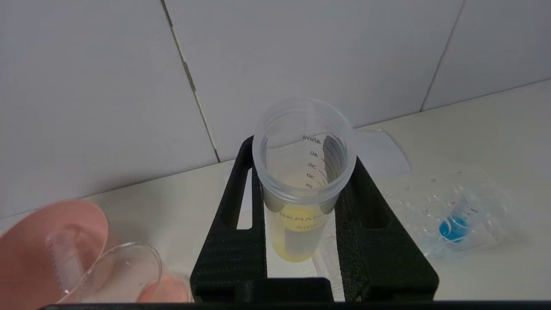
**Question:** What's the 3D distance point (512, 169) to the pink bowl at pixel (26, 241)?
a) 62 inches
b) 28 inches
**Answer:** b

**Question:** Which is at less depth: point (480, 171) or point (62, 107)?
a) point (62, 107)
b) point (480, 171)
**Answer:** a

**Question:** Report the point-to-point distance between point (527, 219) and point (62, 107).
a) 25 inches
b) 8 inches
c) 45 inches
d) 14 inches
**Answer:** a

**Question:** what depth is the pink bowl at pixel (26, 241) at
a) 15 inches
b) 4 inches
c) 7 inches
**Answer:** a

